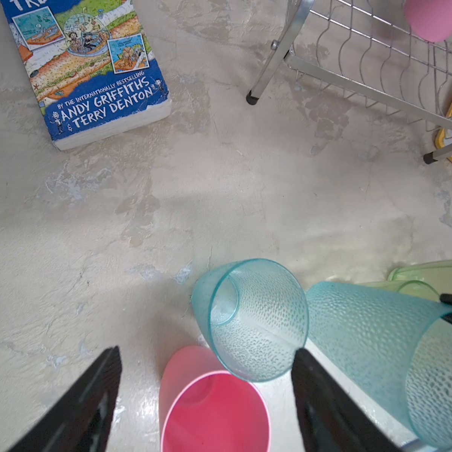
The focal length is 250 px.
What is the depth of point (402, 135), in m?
0.40
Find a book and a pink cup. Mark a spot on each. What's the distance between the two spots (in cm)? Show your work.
Book: at (83, 44), depth ≈ 27.0 cm
Pink cup: at (213, 410), depth ≈ 24.7 cm
Gap in the image plane ≈ 37.6 cm
Depth gap = 27.0 - 24.7 = 2.3 cm
Distance = √(gap in the image plane² + depth gap²) = √(37.6² + 2.3²) = 37.7 cm
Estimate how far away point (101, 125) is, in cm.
26.2
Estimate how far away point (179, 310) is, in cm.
27.8
